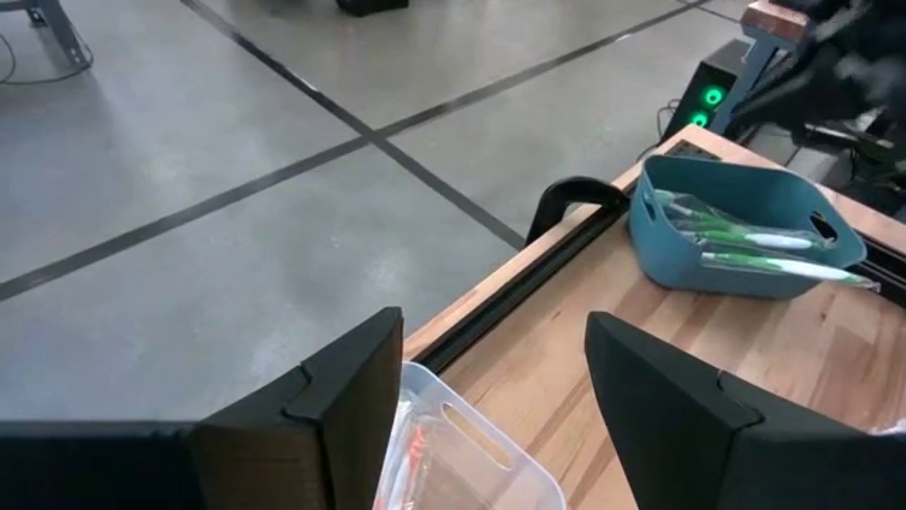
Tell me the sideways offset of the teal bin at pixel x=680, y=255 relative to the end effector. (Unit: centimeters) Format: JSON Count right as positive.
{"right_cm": 20}
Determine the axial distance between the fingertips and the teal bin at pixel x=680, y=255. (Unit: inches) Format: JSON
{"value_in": 13}
